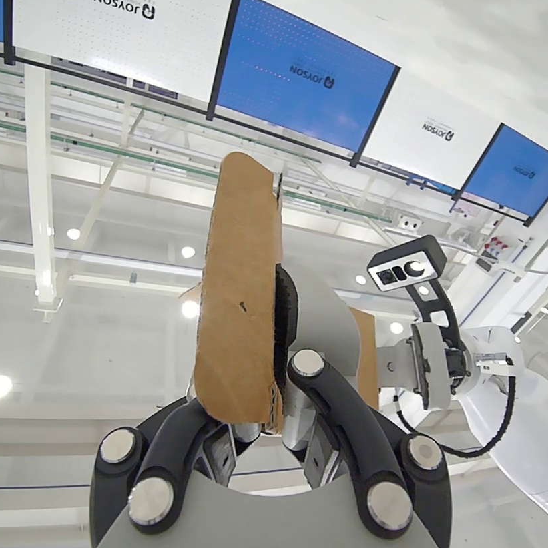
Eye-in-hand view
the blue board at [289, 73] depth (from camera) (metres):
2.106
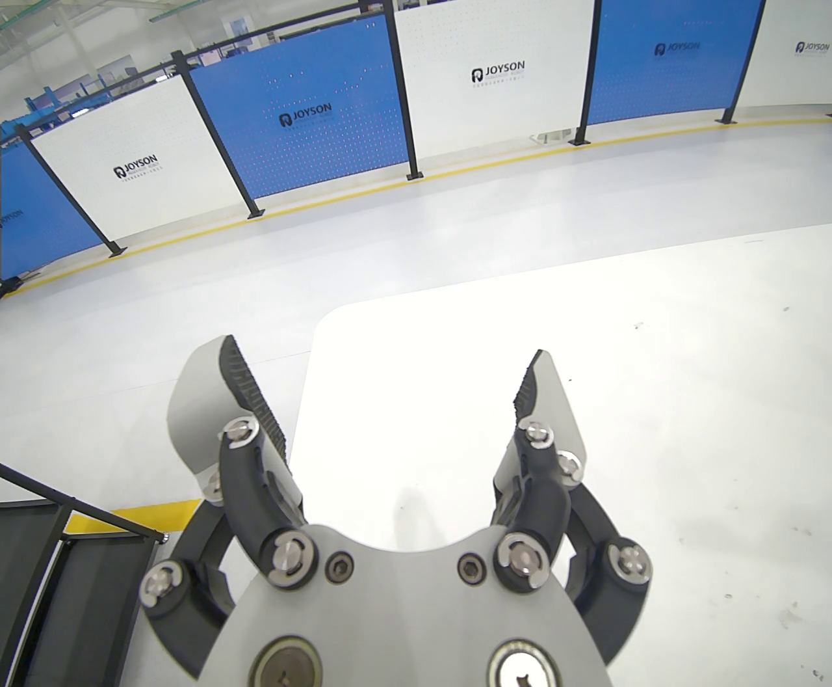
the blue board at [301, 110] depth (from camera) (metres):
2.080
